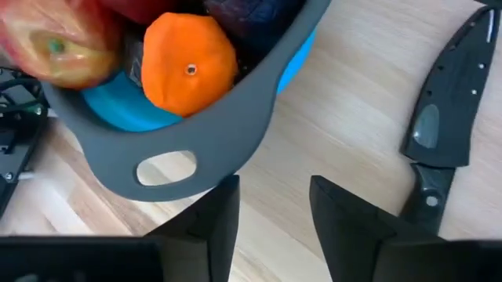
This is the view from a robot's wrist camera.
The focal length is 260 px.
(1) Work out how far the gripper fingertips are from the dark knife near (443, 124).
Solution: 11.7 centimetres
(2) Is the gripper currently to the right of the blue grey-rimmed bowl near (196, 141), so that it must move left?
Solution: yep
